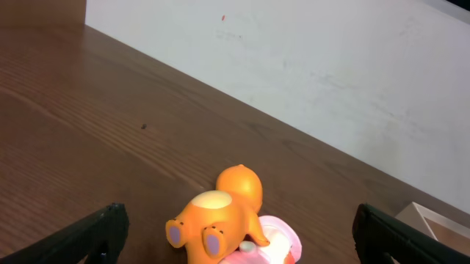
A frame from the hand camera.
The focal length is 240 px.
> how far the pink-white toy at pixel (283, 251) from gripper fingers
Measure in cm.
about 17.1 cm
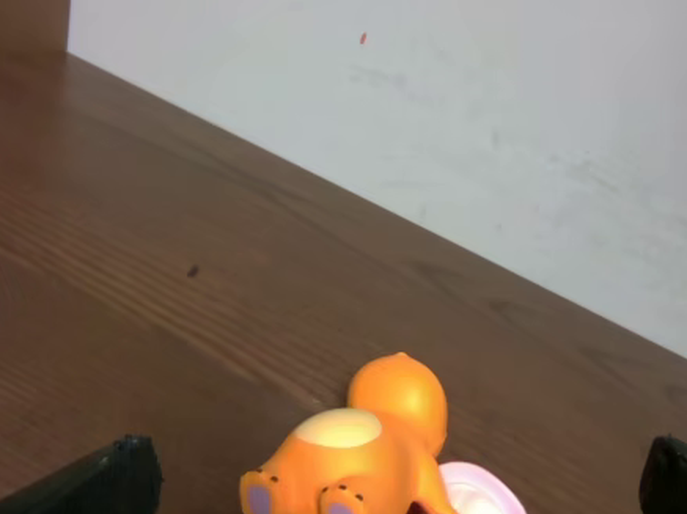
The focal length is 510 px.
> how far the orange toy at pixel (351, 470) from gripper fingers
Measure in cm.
about 12.6 cm
